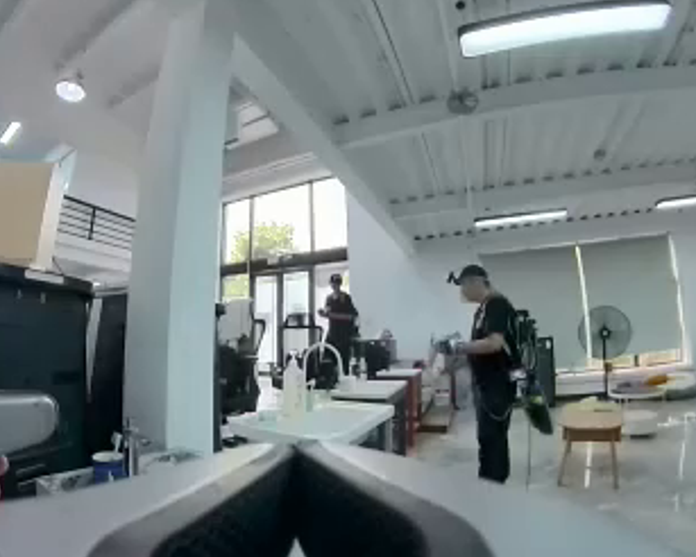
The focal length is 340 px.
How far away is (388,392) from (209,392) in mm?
1486

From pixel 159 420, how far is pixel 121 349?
1.704 ft

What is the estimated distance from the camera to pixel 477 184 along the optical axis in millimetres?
3928

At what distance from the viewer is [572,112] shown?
2.52 m

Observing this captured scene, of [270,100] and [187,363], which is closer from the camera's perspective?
[187,363]

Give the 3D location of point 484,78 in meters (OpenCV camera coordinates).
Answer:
(0.998, -1.393, 2.191)

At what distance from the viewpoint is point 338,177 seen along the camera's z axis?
3143 mm

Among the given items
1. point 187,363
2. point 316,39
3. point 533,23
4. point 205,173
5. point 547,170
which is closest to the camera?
point 187,363

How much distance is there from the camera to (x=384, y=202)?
4.07 meters

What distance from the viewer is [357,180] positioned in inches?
127.30

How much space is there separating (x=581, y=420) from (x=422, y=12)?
3.04m

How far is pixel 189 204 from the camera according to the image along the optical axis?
3.474 ft

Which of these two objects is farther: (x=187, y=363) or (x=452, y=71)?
(x=452, y=71)

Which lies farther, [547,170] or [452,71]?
[547,170]

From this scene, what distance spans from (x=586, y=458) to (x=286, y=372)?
2.80 meters

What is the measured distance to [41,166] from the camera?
1563 mm

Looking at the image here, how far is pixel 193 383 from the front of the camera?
1.01 metres

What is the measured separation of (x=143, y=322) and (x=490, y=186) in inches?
158.86

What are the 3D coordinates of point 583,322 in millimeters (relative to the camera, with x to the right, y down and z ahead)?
(3491, 646, 4692)

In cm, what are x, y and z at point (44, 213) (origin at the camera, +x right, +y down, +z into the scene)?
(-179.3, -39.1, 153.7)

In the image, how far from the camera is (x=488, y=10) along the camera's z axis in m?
1.62

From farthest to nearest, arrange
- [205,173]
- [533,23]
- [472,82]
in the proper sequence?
[472,82], [533,23], [205,173]

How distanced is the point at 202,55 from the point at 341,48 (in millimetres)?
1080
